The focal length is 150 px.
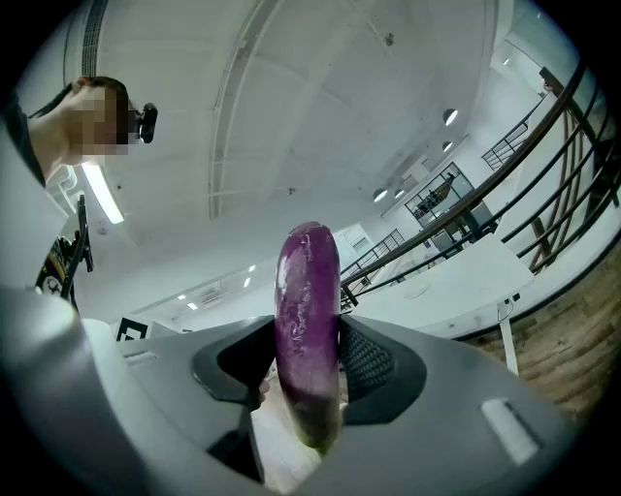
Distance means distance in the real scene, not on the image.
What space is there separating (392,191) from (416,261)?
445.0 cm

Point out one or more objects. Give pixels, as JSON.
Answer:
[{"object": "eggplant", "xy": [309, 311]}]

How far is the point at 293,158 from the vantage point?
3.059 meters

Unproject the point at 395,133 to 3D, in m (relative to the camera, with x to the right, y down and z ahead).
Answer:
(2.780, -3.732, 3.739)

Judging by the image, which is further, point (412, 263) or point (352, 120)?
point (412, 263)

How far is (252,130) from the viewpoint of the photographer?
2.002m

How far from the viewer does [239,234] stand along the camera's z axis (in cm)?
307.1

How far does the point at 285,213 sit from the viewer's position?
388.7 centimetres

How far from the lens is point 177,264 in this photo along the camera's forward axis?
2.256 m

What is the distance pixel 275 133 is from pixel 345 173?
291.9 centimetres

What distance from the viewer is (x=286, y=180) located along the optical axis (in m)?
3.518

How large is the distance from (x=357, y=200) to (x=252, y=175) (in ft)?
15.375

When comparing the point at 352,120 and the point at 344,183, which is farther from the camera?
the point at 344,183

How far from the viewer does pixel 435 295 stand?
2.010ft

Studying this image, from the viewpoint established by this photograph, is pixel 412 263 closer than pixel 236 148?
No

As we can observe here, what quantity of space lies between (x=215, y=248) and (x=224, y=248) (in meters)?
0.181

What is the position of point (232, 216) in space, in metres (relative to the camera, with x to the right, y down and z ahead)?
(-1.806, -0.679, 3.106)

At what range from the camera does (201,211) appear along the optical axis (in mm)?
2606
